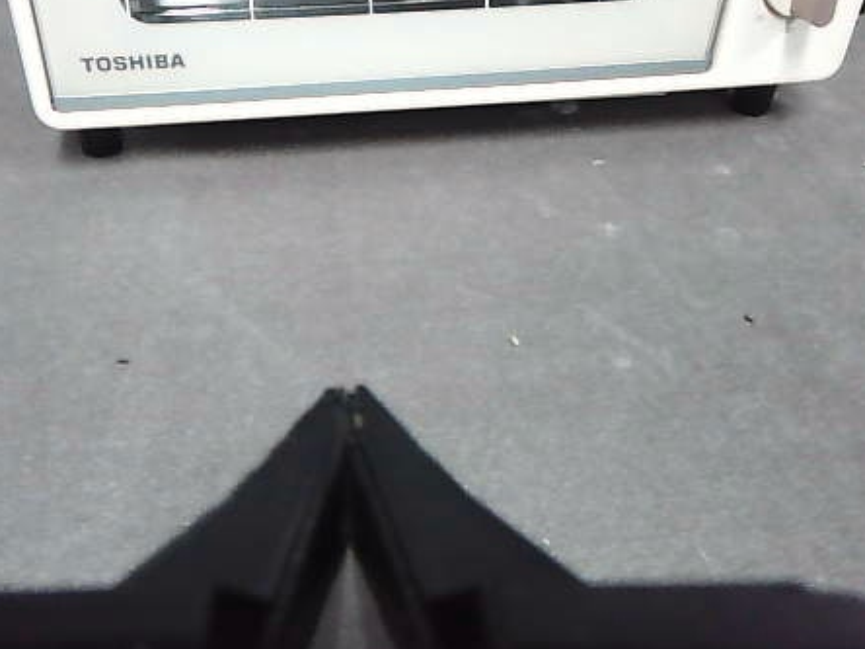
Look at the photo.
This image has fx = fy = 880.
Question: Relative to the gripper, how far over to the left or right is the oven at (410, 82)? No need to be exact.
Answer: 1 inch right, approximately.

